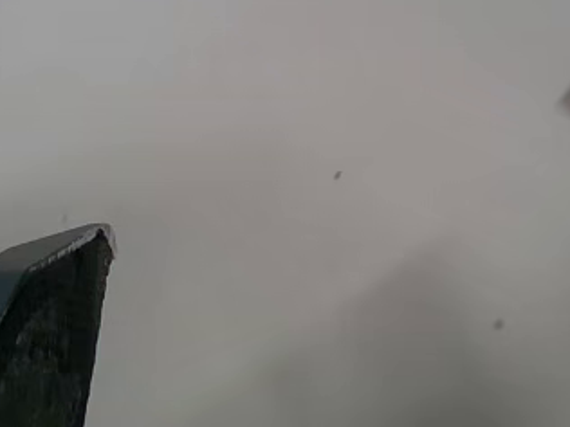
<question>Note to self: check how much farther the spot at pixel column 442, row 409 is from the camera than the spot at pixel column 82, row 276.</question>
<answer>1.4 inches</answer>
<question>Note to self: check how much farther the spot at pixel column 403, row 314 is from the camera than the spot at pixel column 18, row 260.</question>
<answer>2.4 inches</answer>
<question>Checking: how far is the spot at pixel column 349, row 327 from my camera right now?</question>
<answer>5.4 inches</answer>
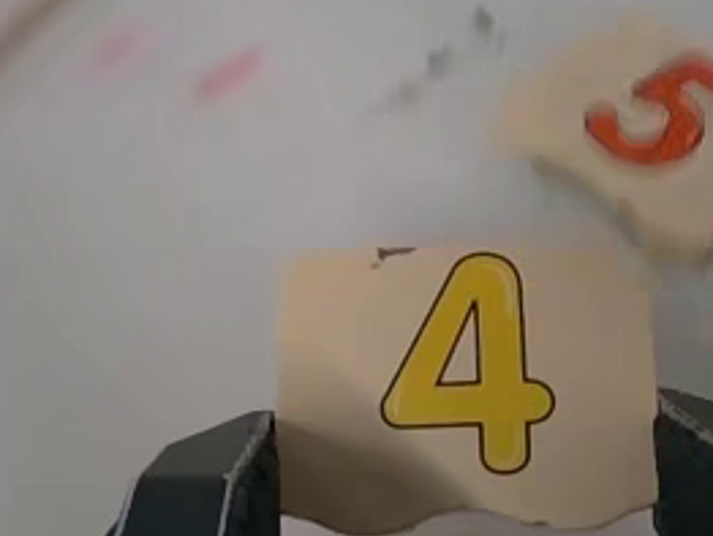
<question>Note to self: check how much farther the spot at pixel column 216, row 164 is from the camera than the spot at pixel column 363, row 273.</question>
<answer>2.0 inches</answer>
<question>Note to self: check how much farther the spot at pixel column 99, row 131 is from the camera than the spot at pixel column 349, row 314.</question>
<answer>2.3 inches</answer>
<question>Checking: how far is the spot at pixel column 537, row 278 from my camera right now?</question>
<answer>4.0 inches</answer>
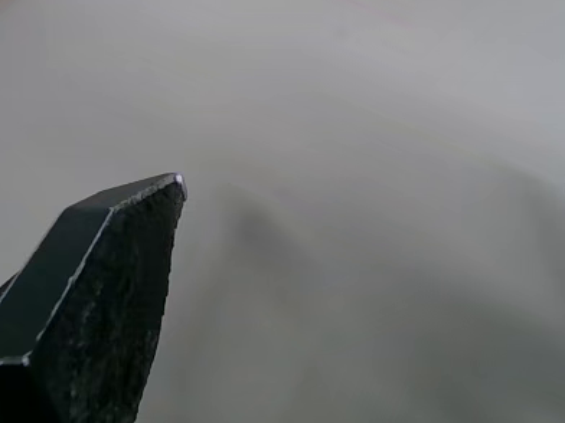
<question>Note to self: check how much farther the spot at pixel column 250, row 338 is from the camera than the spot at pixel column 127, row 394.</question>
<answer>1.1 inches</answer>
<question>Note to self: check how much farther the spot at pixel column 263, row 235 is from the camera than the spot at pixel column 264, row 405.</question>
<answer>0.8 inches</answer>
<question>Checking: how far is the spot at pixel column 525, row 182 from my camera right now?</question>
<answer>4.8 inches</answer>
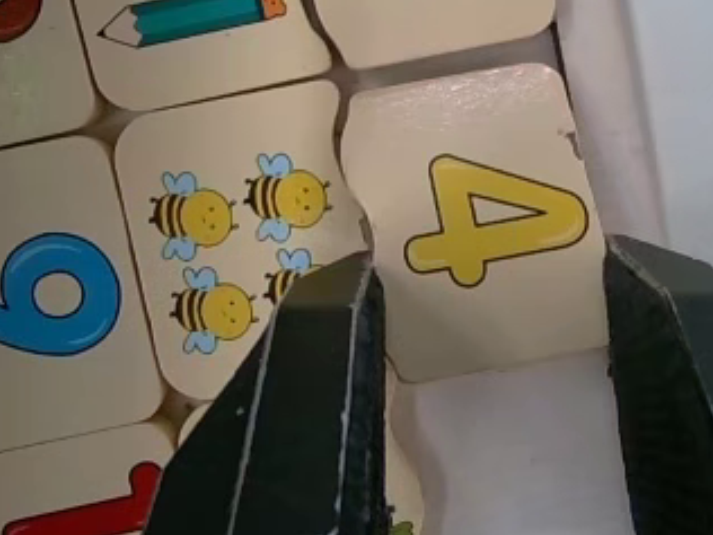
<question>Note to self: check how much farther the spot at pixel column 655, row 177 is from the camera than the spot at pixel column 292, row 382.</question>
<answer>1.3 inches</answer>
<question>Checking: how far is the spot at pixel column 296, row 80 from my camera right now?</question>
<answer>4.1 inches</answer>
